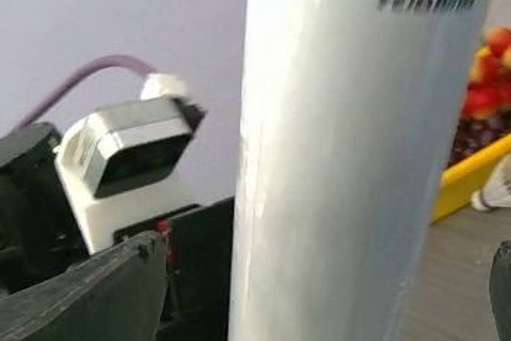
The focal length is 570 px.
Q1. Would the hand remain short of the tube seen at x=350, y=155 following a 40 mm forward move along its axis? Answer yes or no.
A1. no

